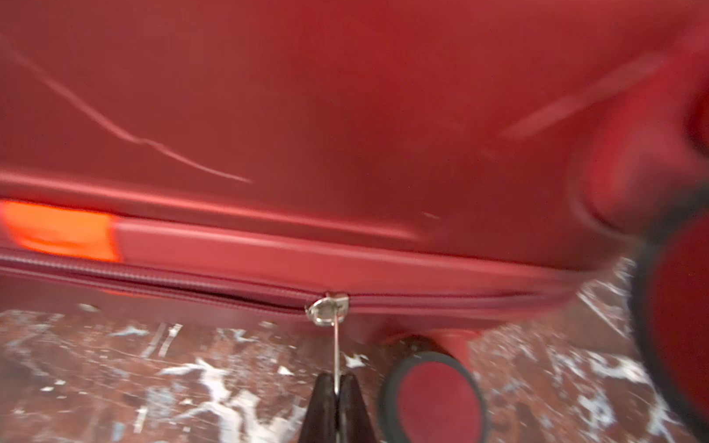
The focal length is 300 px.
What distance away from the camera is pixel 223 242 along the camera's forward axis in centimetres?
8.5

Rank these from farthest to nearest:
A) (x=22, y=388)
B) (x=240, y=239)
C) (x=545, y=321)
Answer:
(x=545, y=321) → (x=22, y=388) → (x=240, y=239)

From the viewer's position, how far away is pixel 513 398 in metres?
0.23

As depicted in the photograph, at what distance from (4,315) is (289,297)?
0.716 ft

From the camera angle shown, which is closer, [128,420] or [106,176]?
[106,176]

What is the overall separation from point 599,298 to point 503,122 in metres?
0.33

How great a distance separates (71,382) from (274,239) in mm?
193

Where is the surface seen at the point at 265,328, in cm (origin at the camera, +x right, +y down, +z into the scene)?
(-6.5, 7.2, 20.9)

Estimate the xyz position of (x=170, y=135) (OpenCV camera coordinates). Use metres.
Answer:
(-0.039, -0.017, 0.060)

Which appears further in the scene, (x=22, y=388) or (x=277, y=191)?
(x=22, y=388)

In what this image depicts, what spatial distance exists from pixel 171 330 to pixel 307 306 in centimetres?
14.3

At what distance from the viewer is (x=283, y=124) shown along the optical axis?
60 millimetres

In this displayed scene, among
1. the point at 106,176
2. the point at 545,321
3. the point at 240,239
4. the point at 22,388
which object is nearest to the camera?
the point at 106,176

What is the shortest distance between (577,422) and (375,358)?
15.6 cm

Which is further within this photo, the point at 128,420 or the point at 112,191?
the point at 128,420

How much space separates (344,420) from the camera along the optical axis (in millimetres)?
72

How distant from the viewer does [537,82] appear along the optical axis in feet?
0.18

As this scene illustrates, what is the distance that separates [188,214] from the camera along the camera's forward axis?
75 mm

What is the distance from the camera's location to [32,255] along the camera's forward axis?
0.09 meters

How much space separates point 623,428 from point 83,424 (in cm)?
36.8

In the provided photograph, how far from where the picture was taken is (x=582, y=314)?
0.29m

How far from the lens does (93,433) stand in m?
0.16

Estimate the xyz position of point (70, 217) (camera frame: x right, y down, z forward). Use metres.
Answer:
(-0.077, -0.001, 0.075)
